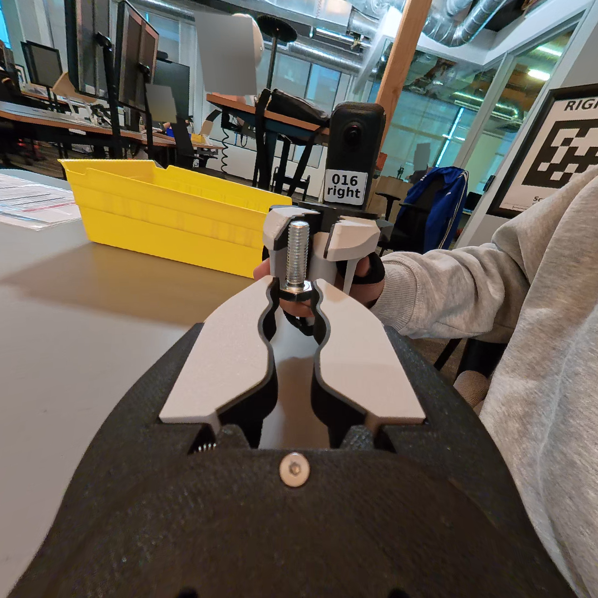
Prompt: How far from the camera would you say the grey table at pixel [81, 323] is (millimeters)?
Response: 229 millimeters

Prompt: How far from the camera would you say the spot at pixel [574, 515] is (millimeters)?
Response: 148 millimeters

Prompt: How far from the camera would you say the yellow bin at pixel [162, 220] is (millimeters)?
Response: 335 millimeters

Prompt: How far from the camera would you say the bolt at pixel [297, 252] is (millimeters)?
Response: 117 millimeters

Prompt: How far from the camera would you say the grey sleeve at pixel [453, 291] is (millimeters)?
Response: 304 millimeters

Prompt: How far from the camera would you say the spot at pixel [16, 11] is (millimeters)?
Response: 4465 millimeters

